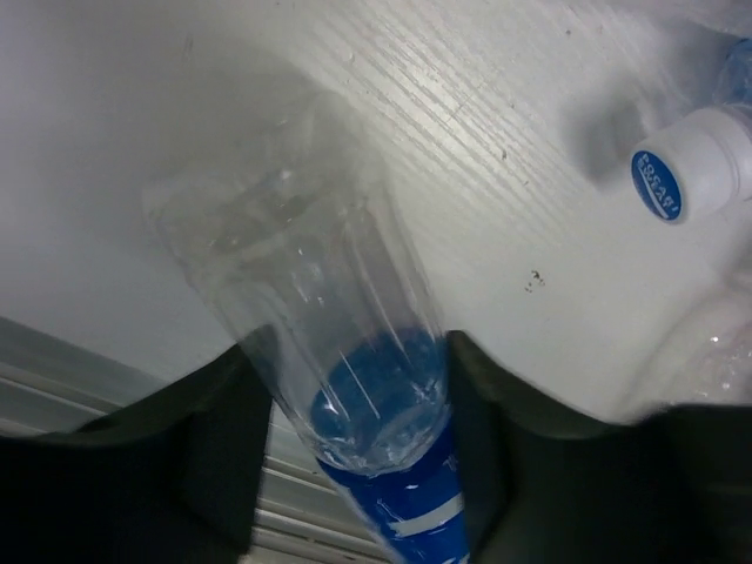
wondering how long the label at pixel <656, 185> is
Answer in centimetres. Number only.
2.4
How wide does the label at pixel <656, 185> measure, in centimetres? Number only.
1.2
